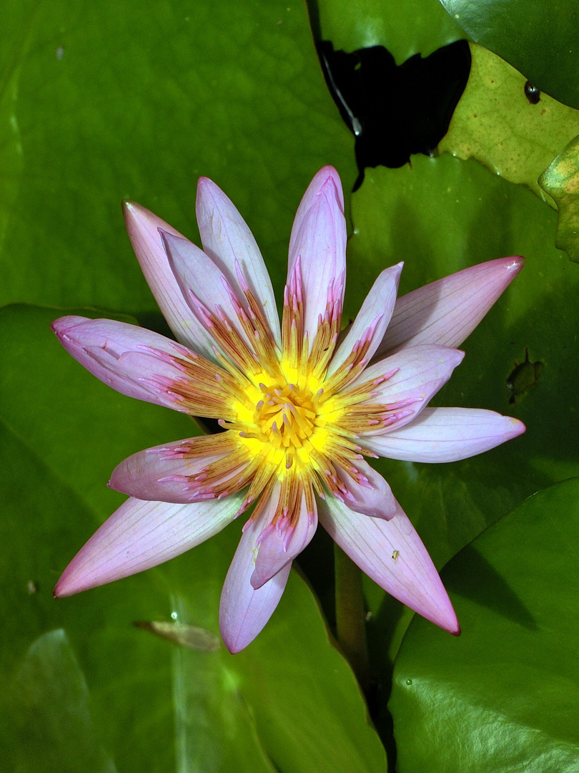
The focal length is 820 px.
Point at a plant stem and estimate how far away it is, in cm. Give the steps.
Location: (350, 616)
Edge pixels: (337, 545), (363, 690)
Apparent size = sqrt((363 - 337)^2 + (690 - 545)^2) = 147 px
Physical size: about 4.2 cm
Depth = focal length * physical size / apparent size = 820 * 4.2 / 147 = 23.4 cm
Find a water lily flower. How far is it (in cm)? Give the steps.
Location: (280, 406)
Edge pixels: (222, 635), (338, 179)
Apparent size = sqrt((338 - 222)^2 + (635 - 179)^2) = 471 px
Physical size: about 11.3 cm
Depth = focal length * physical size / apparent size = 820 * 11.3 / 471 = 19.7 cm
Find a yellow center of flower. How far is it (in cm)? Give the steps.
Location: (278, 407)
Edge pixels: (273, 521), (297, 263)
Apparent size = sqrt((297 - 273)^2 + (521 - 263)^2) = 259 px
Physical size: about 6.3 cm
Depth = focal length * physical size / apparent size = 820 * 6.3 / 259 = 19.9 cm
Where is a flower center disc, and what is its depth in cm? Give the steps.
Location: (286, 415)
Edge pixels: (275, 386), (297, 447)
Apparent size = sqrt((297 - 275)^2 + (447 - 386)^2) = 65 px
Physical size: about 1.6 cm
Depth = focal length * physical size / apparent size = 820 * 1.6 / 65 = 20.2 cm
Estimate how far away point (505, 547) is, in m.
0.21
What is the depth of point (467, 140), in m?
0.26
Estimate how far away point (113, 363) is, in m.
0.19
